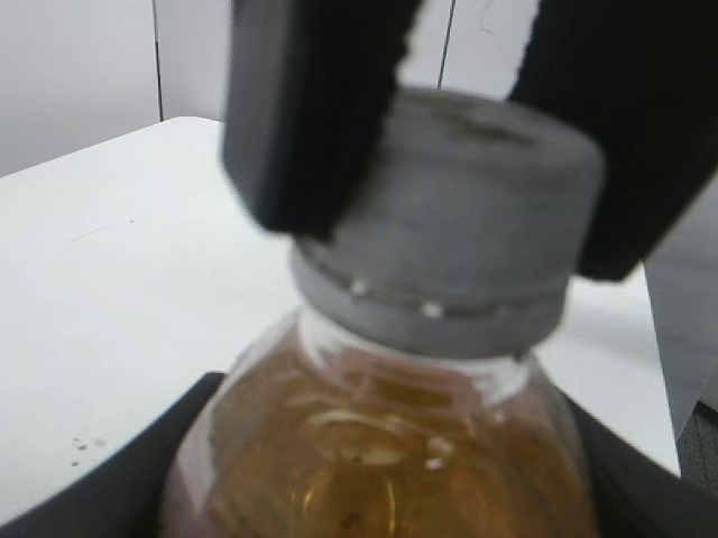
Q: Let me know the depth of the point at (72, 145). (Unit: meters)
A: 0.626 m.
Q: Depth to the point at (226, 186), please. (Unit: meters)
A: 0.511 m.
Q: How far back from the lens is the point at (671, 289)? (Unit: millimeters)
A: 582 mm.
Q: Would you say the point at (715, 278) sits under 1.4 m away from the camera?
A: Yes.
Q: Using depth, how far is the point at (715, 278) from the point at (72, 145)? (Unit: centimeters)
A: 69.9 cm.
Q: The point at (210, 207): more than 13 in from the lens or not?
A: Yes.
